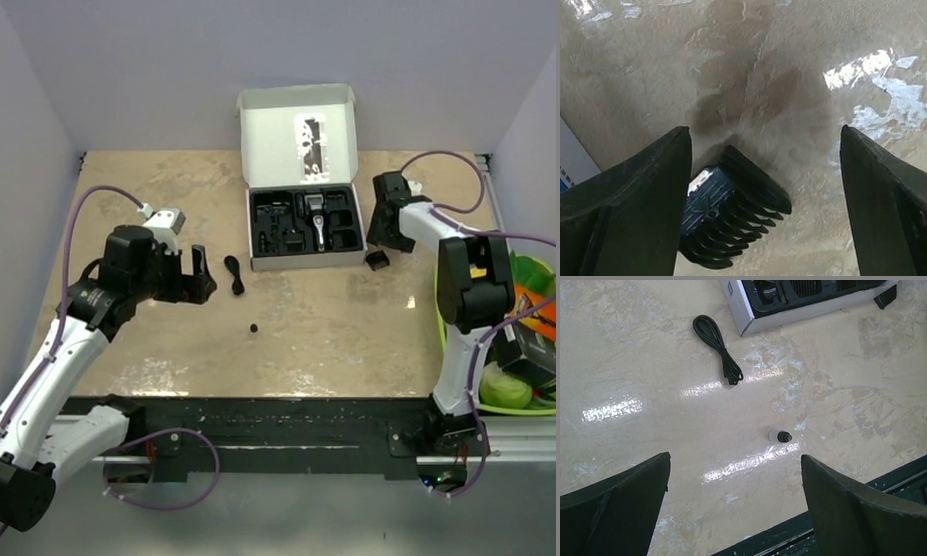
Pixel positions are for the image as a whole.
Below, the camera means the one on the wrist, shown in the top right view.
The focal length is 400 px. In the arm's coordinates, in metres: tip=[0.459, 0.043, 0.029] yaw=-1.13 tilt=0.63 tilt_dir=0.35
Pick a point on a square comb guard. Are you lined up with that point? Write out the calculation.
Square comb guard: pixel (731, 223)
Going straight down, the gripper lands at: (763, 123)
Offset right in the picture ≈ -0.013 m
Offset up in the picture ≈ -0.040 m
Picture right, in the arm's axes = (cos(yaw), sin(yaw)) = (cos(-1.13), sin(-1.13)) = (0.427, -0.904)
Picture up, in the arm's axes = (-sin(yaw), cos(yaw)) = (0.904, 0.427)
Move = offset right × picture right + offset up × picture up = -0.013 × (0.427, -0.904) + (-0.040) × (0.904, 0.427) = (-0.042, -0.005) m
New position = tip + move = (0.459, 0.043) + (-0.042, -0.005) = (0.417, 0.038) m
Length of the move = √((-0.042)² + (-0.005)²) = 0.042 m
Lined up (within 0.02 m)? 0.042 ≥ 0.02, so no
